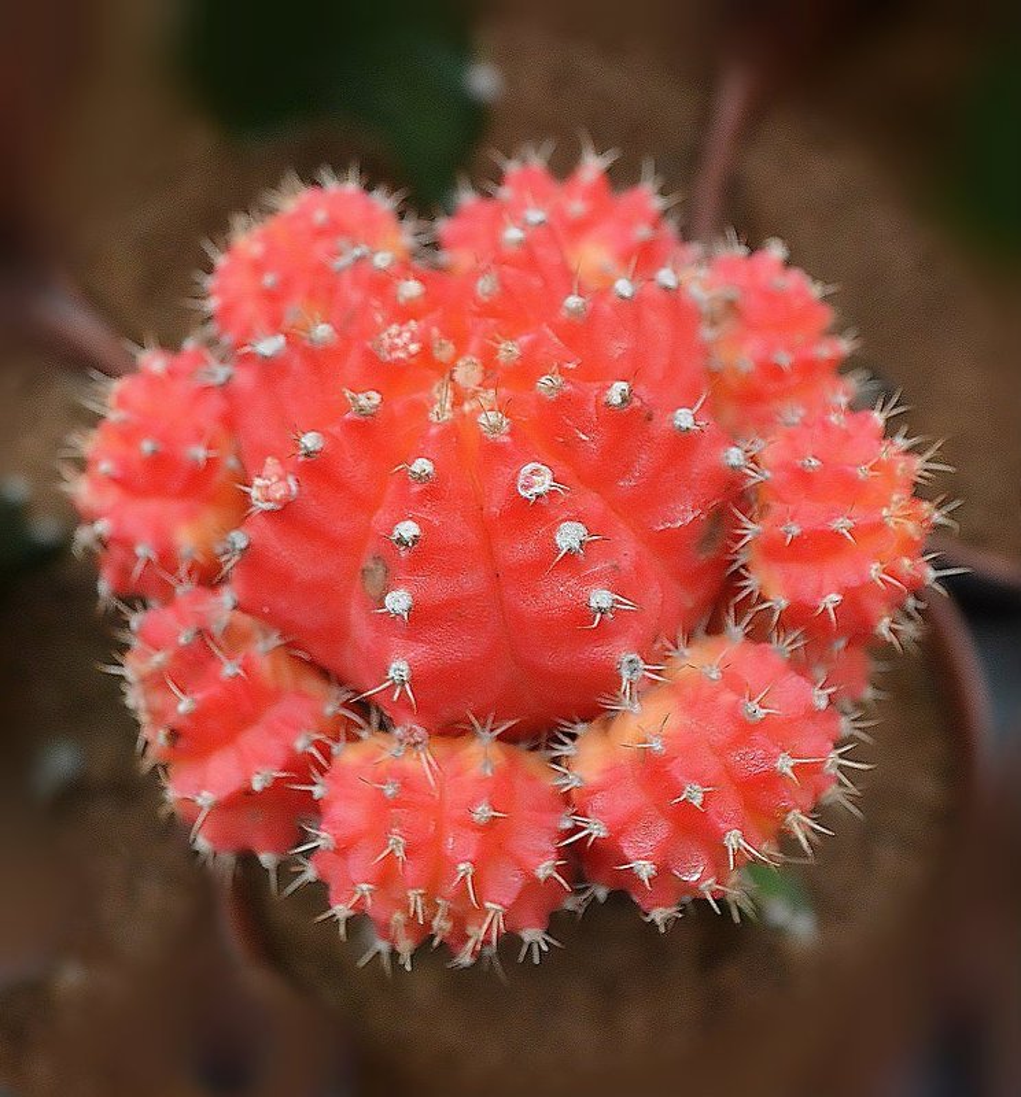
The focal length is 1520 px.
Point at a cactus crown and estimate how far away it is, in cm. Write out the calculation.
Pixel: (505, 553)
Opposite edges: (80, 532), (931, 580)
Size in the image = √((931 − 80)² + (580 − 532)²) = 852 px
Real size ≈ 5.3 cm
Distance = focal length × real size / size in the image = 1520 × 5.3 / 852 = 9.5 cm
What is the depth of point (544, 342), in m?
0.093
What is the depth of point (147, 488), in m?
0.103
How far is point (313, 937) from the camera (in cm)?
13.0
